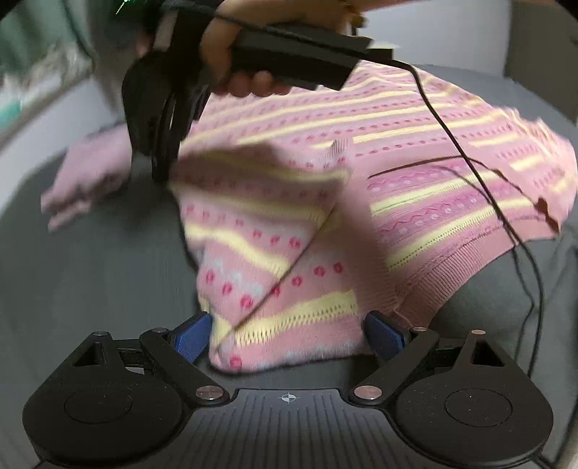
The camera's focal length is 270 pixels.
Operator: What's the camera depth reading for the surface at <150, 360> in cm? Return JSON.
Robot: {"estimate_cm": 7.7}
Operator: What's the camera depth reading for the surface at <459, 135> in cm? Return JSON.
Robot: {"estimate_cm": 27.0}
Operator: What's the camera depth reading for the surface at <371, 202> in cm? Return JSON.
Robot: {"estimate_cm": 21.6}
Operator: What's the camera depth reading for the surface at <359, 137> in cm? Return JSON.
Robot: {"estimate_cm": 28.3}
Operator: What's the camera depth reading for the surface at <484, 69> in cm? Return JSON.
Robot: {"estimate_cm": 146.6}
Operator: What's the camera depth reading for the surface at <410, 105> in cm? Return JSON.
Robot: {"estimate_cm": 32.5}
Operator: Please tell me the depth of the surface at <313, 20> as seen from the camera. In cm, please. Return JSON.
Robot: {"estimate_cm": 11.4}
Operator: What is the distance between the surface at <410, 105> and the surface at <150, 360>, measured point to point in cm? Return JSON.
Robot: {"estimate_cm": 42.0}
